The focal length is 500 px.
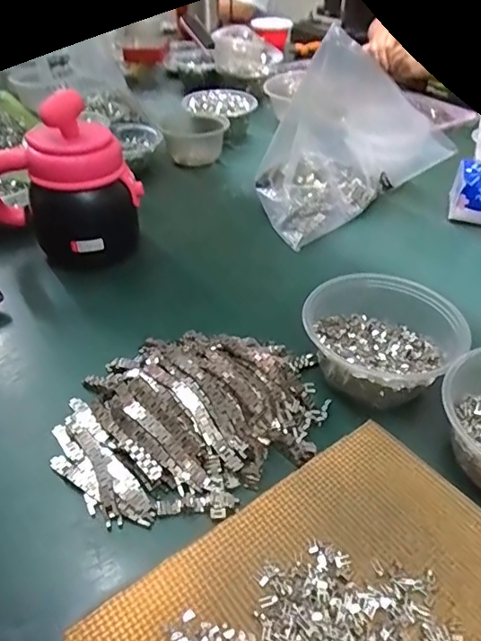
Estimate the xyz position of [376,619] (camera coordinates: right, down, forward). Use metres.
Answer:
(0.079, 0.174, 0.294)

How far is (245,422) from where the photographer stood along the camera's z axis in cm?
38.3

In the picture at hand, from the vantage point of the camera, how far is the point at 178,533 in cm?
34.5

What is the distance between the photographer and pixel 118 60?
1.08 metres

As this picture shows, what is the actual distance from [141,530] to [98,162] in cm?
37.4

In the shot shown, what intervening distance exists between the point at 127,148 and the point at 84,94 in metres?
0.18

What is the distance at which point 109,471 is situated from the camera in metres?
0.37

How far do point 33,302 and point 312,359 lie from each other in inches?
12.16

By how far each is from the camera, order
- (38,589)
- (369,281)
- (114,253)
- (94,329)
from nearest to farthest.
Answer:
1. (38,589)
2. (369,281)
3. (94,329)
4. (114,253)

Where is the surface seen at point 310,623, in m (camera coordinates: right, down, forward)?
(0.041, 0.174, 0.290)

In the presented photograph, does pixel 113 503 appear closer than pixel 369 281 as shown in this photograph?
Yes

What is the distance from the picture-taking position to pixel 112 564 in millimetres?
329

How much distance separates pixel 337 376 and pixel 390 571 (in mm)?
160

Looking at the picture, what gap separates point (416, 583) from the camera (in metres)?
0.31

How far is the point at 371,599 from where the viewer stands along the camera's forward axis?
0.993ft

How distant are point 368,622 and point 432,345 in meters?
0.24

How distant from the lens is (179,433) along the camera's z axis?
1.215ft

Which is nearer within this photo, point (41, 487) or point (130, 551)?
point (130, 551)

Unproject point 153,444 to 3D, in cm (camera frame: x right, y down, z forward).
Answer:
(-6.3, 9.0, 36.6)

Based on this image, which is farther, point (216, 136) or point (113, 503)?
point (216, 136)

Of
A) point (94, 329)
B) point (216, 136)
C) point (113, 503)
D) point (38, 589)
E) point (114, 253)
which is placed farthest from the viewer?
point (216, 136)

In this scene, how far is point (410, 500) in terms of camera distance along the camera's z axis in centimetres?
35.7

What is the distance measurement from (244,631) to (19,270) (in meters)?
0.49
